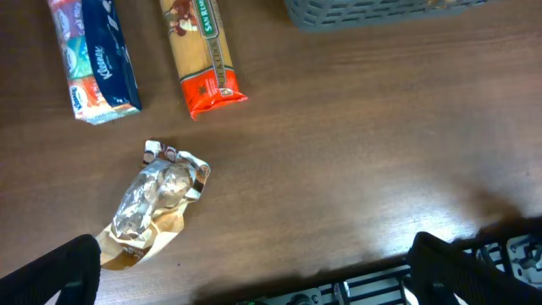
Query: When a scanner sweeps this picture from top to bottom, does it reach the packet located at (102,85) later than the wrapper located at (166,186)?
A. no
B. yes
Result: A.
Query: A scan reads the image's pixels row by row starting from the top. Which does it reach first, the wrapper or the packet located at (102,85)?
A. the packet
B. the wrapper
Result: A.
